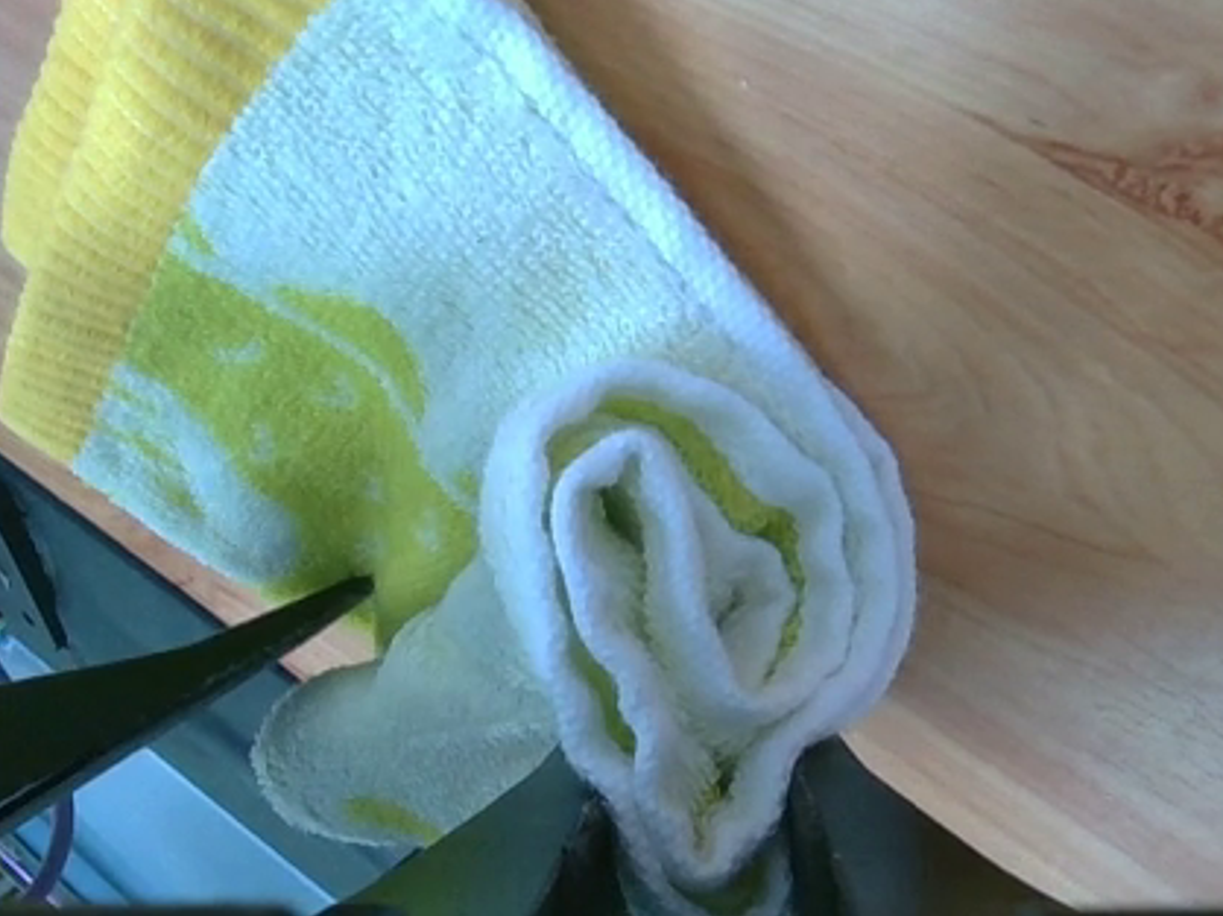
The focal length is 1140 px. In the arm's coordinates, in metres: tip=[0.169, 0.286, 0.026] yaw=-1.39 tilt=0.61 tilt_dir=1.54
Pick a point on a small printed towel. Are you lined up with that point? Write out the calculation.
Small printed towel: at (440, 355)
Going straight down, the gripper lands at: (760, 644)
Offset right in the image ≈ -0.037 m
Offset up in the image ≈ 0.041 m
Image right, in the arm's axes = (cos(yaw), sin(yaw)) = (cos(-1.39), sin(-1.39)) = (0.180, -0.984)
Image up, in the arm's axes = (-sin(yaw), cos(yaw)) = (0.984, 0.180)
Move = offset right × image right + offset up × image up = -0.037 × (0.180, -0.984) + 0.041 × (0.984, 0.180) = (0.034, 0.044) m
New position = tip + move = (0.169, 0.286) + (0.034, 0.044) = (0.203, 0.330) m
Length of the move = √(0.034² + 0.044²) = 0.056 m
Lined up (within 0.02 m)? 0.056 ≥ 0.02, so no
